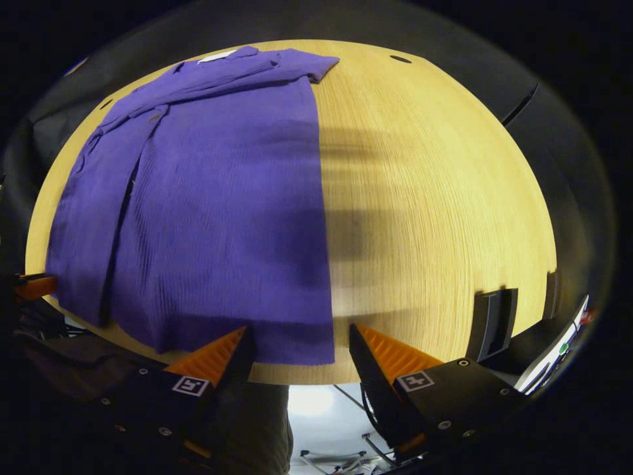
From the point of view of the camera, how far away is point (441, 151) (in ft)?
0.598

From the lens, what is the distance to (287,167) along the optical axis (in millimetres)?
159

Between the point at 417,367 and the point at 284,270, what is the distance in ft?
0.347

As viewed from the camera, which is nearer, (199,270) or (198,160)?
(199,270)

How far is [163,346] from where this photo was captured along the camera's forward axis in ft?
0.365

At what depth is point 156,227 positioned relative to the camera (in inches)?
5.21

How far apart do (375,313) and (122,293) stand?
0.664ft

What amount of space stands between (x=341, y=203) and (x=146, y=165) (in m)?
0.186

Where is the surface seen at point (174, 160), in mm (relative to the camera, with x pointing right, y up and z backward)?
(-127, 82, -149)

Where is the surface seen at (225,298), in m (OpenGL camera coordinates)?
(-0.061, -0.047, -0.128)

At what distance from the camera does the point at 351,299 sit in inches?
5.52

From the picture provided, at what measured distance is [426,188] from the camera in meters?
0.167

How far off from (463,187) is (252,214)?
0.658 feet

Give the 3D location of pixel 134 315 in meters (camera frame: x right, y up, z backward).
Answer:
(-0.145, -0.071, -0.112)

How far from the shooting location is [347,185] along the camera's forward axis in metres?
0.163

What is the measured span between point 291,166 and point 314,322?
0.132 m

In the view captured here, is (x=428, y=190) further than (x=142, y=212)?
Yes

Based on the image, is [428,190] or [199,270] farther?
[428,190]

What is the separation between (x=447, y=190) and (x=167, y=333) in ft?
0.900

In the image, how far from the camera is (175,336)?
0.118 meters

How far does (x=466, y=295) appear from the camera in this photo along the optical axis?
0.143 meters
